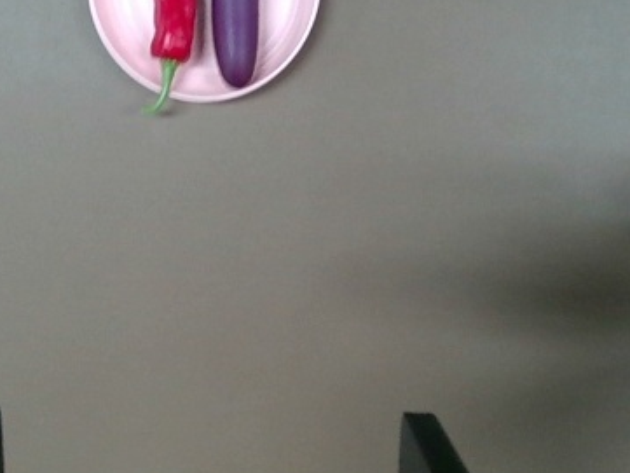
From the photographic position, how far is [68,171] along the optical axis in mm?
605

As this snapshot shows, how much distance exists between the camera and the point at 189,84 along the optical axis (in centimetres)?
58.3

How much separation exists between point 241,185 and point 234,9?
0.520ft

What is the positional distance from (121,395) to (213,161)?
24.6 cm

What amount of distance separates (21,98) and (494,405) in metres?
0.53

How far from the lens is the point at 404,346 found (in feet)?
2.14

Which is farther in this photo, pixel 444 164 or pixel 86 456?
pixel 86 456

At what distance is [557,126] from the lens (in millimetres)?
617

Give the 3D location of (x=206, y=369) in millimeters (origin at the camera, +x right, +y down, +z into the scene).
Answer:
(-105, 126, 649)

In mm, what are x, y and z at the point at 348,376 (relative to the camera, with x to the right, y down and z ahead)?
(29, 131, 656)

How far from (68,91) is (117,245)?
0.15 metres

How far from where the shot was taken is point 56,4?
57.3 cm

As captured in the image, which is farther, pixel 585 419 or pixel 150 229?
pixel 585 419

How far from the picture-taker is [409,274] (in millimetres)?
638

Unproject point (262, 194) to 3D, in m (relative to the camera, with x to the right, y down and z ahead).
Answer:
(-0.049, -0.039, 0.617)

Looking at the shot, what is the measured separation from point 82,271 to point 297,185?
218 mm

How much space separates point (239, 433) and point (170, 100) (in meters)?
0.33

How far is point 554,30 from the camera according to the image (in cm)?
59.9

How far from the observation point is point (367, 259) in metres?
0.63

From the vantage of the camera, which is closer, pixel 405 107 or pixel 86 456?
pixel 405 107

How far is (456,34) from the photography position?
59.6cm
